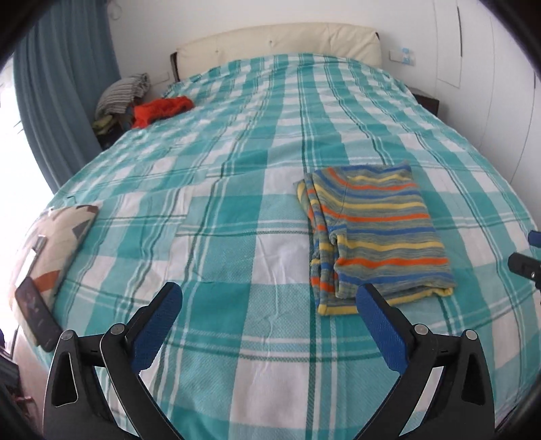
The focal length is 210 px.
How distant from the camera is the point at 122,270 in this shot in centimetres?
28.5

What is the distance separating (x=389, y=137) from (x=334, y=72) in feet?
2.979

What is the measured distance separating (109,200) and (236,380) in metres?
0.513

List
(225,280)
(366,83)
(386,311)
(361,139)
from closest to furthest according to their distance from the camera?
(386,311) → (225,280) → (361,139) → (366,83)

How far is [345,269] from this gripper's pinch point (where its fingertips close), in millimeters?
123

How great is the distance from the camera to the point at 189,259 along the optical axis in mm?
288

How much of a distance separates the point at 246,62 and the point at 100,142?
144.6 centimetres

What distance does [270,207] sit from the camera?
0.339 meters

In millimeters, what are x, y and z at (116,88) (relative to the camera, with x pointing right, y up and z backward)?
(-1449, 1294, -1268)

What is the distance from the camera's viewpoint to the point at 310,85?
96.1 cm

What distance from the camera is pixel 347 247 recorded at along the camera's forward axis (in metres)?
0.237

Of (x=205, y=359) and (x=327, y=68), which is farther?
(x=327, y=68)

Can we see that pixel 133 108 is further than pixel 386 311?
Yes

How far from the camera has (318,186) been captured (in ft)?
1.075

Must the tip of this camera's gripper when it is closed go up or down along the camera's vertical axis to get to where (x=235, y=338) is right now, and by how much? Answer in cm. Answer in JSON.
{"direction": "down", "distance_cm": 9.2}

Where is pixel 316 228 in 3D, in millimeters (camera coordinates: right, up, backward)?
(67, -6, -277)

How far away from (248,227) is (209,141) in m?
0.391

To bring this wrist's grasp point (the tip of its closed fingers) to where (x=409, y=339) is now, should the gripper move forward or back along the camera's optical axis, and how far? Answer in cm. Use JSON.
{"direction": "back", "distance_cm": 7.4}

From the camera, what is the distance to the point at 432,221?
0.877ft

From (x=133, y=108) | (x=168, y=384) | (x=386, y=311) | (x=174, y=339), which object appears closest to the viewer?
(x=386, y=311)

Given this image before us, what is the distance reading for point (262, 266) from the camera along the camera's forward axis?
0.884 feet

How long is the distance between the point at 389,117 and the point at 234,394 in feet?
2.831

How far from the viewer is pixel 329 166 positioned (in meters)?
0.391

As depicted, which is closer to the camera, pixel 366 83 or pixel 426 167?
pixel 426 167

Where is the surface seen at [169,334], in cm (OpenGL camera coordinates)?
(-12.1, -13.6, -21.0)

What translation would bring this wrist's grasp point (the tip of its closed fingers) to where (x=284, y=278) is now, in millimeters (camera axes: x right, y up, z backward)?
(21, -33, -122)

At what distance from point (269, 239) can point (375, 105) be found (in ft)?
2.760
